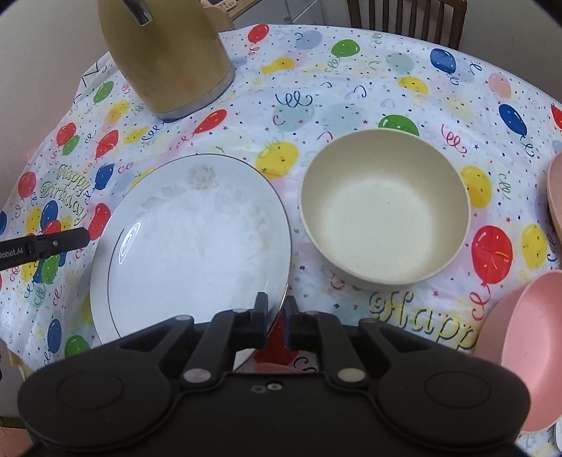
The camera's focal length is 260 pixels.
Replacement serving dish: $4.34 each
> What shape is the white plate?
Oval
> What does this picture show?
A black gripper is positioned at the edge of a white plate on a table with a balloon-print cloth, with a cream bowl, pink dishes and a gold-colored container nearby.
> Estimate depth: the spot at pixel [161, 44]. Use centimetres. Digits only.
21.2
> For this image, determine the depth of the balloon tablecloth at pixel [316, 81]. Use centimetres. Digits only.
27.2
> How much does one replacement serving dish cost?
One replacement serving dish costs $4.34.
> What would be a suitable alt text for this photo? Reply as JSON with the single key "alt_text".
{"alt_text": "A black gripper reaching over a white plate and bowls on a colorful party-patterned table covering"}
